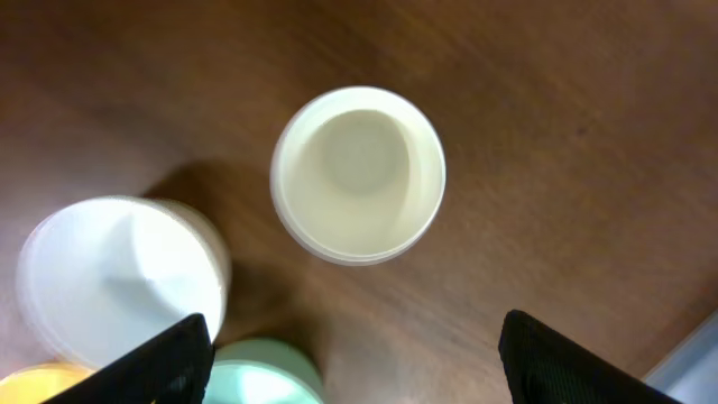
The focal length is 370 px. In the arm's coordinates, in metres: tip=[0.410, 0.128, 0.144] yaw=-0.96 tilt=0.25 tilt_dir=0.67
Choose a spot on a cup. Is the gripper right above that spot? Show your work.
Cup: pixel (357, 161)
Spot straight below the gripper: (361, 230)
Offset right in the picture ≈ -0.004 m
Offset up in the picture ≈ 0.029 m
Picture right, in the arm's axes = (cos(yaw), sin(yaw)) = (cos(-0.96), sin(-0.96)) = (0.574, -0.819)
Picture up, in the arm's axes = (-sin(yaw), cos(yaw)) = (0.819, 0.574)
Move = offset right × picture right + offset up × picture up = -0.004 × (0.574, -0.819) + 0.029 × (0.819, 0.574) = (0.021, 0.020) m
Target = tip + move = (0.410, 0.128) + (0.021, 0.020) = (0.431, 0.148) m
Distance to move = √(0.021² + 0.020²) = 0.029 m
Lined up (within 0.02 m)? 0.029 ≥ 0.02, so no
